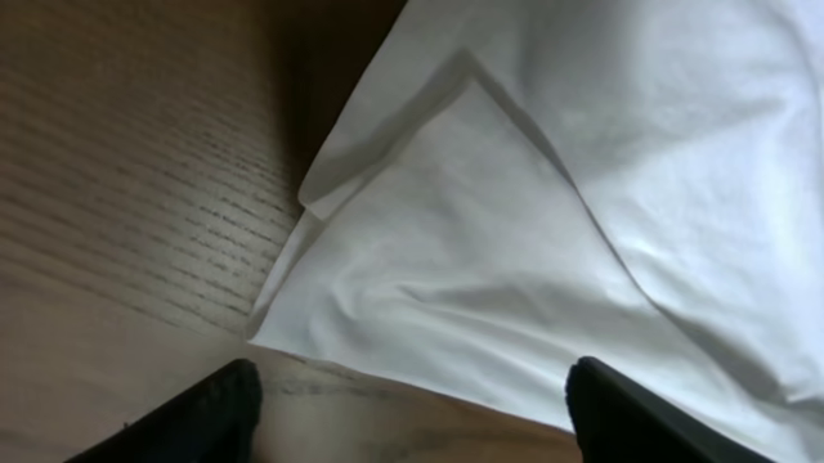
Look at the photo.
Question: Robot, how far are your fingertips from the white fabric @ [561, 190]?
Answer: I'd put it at 4.3 inches.

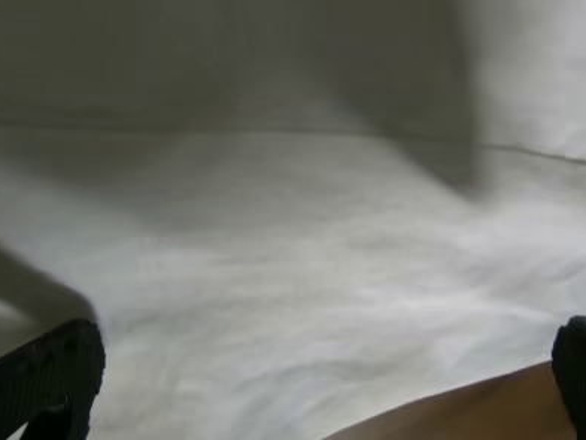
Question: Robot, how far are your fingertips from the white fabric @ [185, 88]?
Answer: I'd put it at 2.2 inches.

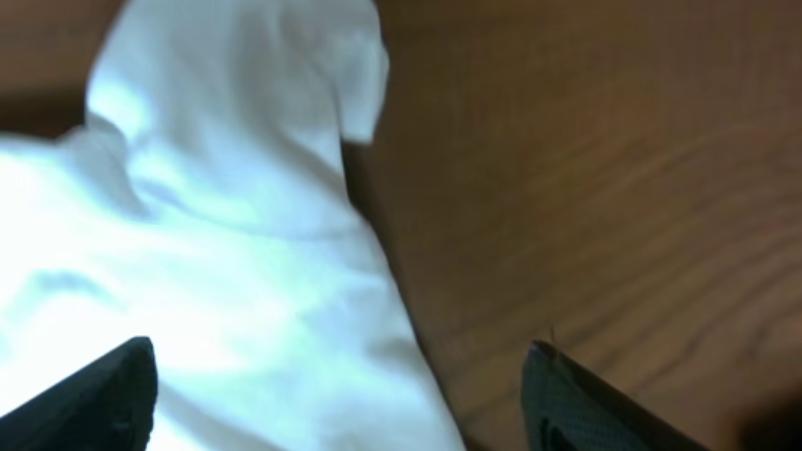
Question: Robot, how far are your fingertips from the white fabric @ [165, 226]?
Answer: I'd put it at 4.4 inches.

